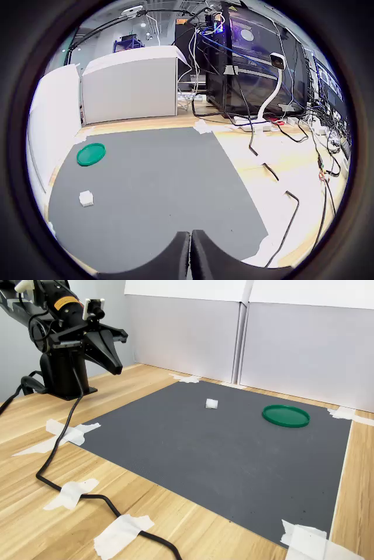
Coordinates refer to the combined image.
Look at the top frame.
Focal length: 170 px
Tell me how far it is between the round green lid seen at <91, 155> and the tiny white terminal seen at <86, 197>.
5.6 in
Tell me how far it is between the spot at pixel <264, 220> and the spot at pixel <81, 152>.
15.6 in
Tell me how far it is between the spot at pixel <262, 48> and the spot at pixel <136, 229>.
23.0 in
